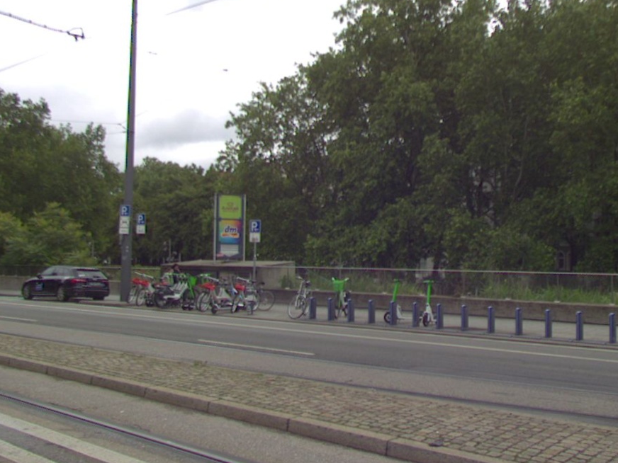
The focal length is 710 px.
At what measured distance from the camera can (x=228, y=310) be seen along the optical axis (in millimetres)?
22400

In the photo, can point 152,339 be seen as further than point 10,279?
No

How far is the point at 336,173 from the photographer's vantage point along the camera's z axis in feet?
182

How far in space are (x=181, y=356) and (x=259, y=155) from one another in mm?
46628

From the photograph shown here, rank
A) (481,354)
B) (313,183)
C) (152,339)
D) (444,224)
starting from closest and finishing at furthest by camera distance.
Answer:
(481,354)
(152,339)
(444,224)
(313,183)

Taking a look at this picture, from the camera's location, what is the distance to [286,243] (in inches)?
2332

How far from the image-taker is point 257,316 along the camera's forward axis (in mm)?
21800

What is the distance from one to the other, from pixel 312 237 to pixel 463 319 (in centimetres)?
3699

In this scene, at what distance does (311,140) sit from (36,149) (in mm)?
31451

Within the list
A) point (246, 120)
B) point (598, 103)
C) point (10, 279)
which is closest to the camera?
point (598, 103)

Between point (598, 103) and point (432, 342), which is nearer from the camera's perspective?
point (432, 342)

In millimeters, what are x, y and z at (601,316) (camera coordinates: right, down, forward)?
(7825, 2197, 18551)

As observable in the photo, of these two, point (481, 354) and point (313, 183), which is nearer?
point (481, 354)

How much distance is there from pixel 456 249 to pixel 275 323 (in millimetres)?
26288

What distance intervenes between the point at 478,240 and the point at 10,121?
47.7m

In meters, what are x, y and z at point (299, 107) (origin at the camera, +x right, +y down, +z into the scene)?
(-0.77, -10.61, 62.91)

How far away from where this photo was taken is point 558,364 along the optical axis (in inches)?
417

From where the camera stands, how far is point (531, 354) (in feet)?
39.7

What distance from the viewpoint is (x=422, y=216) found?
154 feet

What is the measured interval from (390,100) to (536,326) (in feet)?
105

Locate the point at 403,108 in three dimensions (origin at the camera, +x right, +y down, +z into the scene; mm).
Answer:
(6400, -8016, 47295)

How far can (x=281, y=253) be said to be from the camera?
5670 cm

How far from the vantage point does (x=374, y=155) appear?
161ft
